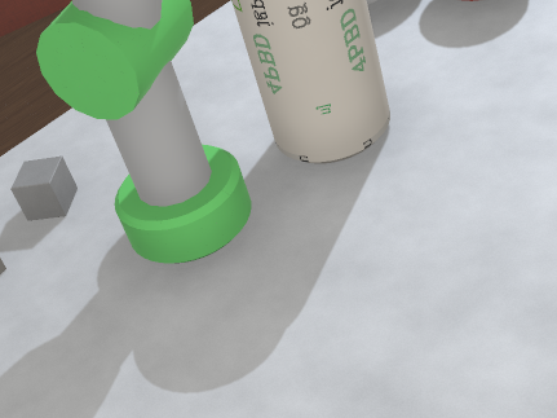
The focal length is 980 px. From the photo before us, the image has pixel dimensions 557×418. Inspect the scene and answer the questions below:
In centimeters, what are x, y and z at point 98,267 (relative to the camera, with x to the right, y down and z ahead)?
(-11.4, 3.7, 61.6)

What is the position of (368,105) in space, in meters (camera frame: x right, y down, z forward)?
(0.055, -0.064, 0.618)

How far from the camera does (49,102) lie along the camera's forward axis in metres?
2.667

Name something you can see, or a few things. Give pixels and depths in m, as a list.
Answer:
- jar (310, 42): 0.577 m
- block (44, 188): 0.652 m

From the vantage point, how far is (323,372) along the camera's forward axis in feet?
1.654

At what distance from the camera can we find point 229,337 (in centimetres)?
54.0

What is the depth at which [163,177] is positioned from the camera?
57.4 centimetres

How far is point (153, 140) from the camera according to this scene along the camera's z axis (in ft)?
1.829

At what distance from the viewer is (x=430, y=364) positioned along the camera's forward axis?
49.1 centimetres

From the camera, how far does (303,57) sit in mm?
583

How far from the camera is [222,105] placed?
0.725m
